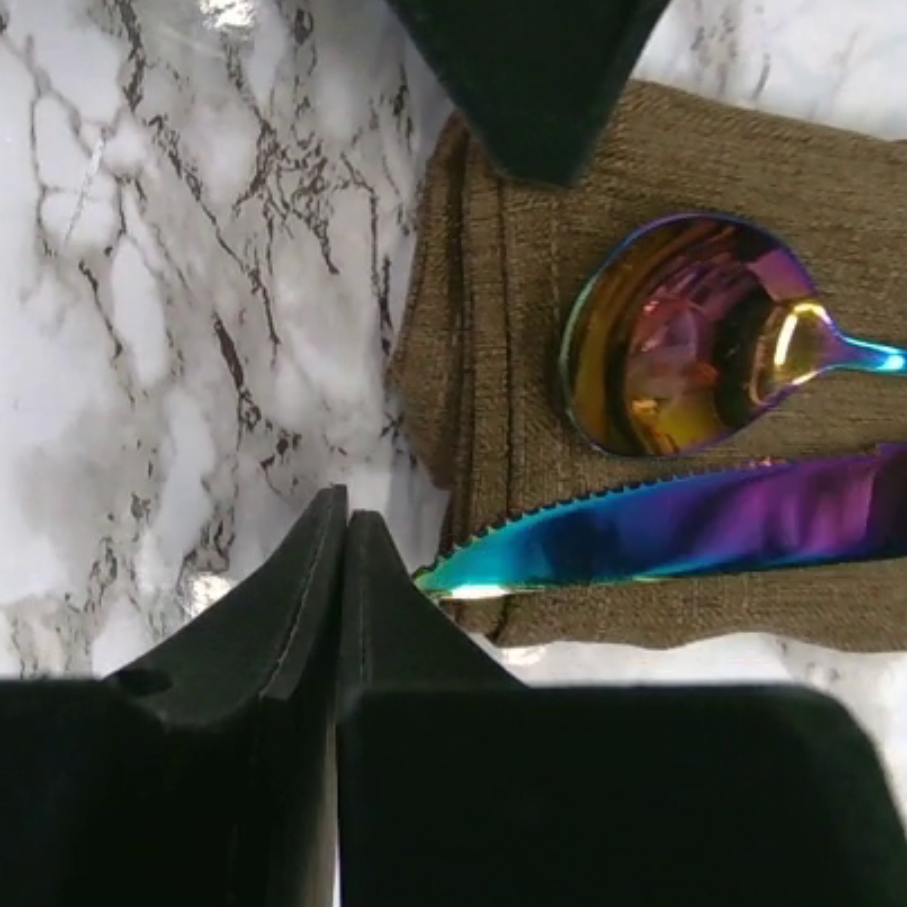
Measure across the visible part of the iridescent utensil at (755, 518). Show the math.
True size ≈ 1.7 cm
Opposite edges: (750, 466), (761, 567)
Size in the image = √((761 − 750)² + (567 − 466)²) = 102 px
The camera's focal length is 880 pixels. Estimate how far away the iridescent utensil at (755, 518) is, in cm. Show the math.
Distance = focal length × true size / size in the image = 880 × 1.7 / 102 = 14.7 cm
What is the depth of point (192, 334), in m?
0.151
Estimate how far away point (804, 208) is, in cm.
13.5
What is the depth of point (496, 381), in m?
0.138
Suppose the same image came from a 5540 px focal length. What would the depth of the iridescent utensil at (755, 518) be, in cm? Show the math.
Distance = focal length × true size / size in the image = 5540 × 1.7 / 102 = 92.3 cm
